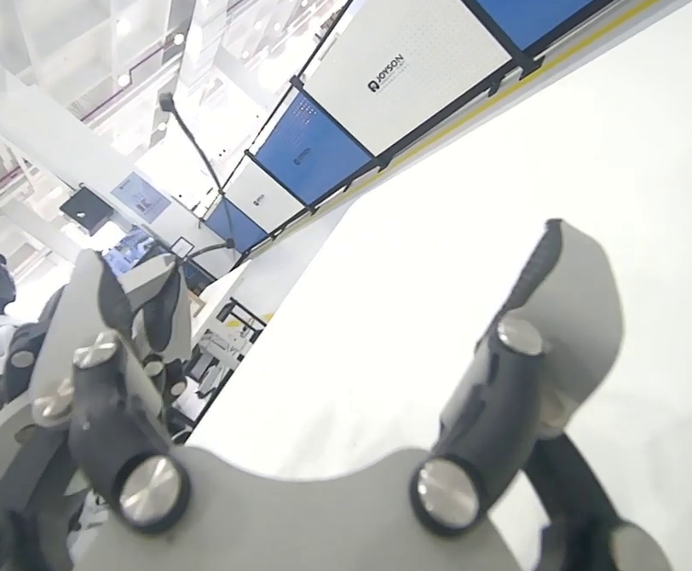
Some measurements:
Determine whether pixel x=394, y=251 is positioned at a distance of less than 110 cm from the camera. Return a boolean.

true

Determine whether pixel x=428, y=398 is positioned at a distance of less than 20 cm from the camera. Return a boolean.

false

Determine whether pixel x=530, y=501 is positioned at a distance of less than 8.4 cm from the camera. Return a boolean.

false

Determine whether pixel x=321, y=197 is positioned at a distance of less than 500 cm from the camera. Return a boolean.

true

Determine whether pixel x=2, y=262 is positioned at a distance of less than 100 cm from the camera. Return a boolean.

false

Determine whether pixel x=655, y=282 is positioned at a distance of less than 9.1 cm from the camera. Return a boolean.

false

